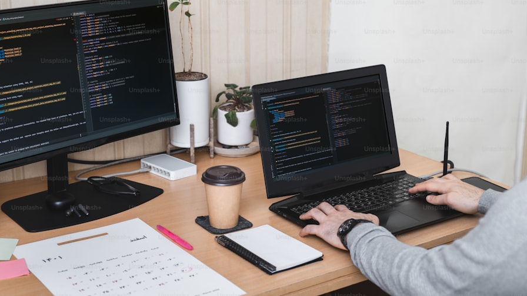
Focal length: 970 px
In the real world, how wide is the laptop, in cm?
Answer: about 39 centimeters
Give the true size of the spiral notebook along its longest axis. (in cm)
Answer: about 22 centimeters
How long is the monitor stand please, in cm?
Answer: about 36 centimeters
